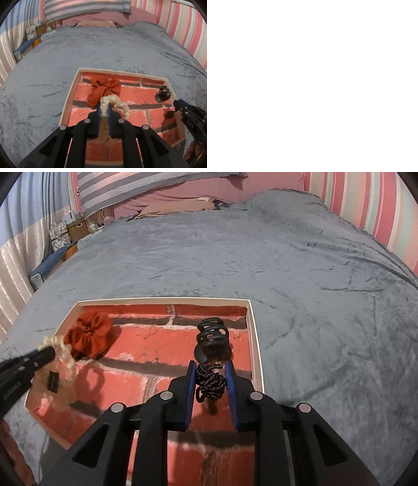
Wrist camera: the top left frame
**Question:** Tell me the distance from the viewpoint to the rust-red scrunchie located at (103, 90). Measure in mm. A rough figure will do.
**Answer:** about 166 mm

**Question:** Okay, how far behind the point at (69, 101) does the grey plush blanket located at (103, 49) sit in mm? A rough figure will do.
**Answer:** about 240 mm

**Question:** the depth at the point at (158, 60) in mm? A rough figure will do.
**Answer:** about 416 mm

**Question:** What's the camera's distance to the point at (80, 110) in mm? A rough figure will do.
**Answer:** about 182 mm

